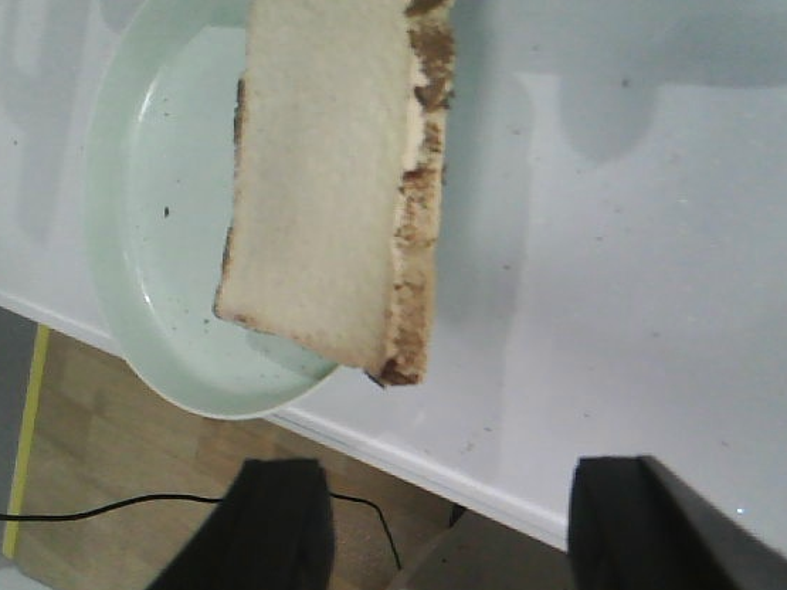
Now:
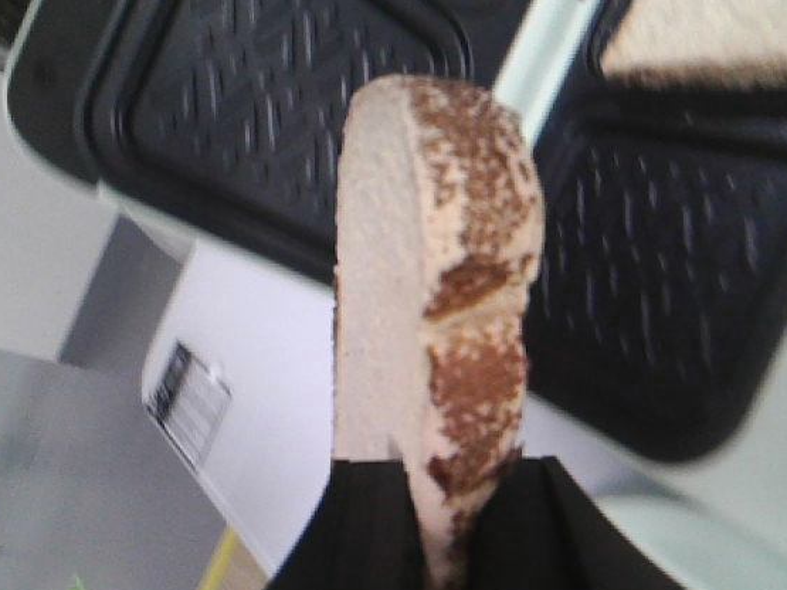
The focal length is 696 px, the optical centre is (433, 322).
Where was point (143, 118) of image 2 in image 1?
out of view
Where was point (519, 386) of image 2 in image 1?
moved
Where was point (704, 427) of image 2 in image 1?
out of view
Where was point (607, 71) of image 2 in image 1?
out of view
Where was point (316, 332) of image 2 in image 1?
out of view
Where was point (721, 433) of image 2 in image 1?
out of view
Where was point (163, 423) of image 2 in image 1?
out of view
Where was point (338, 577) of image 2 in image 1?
on the gripper
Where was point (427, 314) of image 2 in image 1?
moved
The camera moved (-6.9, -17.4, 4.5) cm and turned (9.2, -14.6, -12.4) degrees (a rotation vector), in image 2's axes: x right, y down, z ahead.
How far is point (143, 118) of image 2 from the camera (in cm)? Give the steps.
In image 1: out of view, so can't triangulate
Depth: about 25.5 cm
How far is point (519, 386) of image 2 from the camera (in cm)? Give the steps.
In image 1: it moved, so can't triangulate
Depth: about 9.7 cm
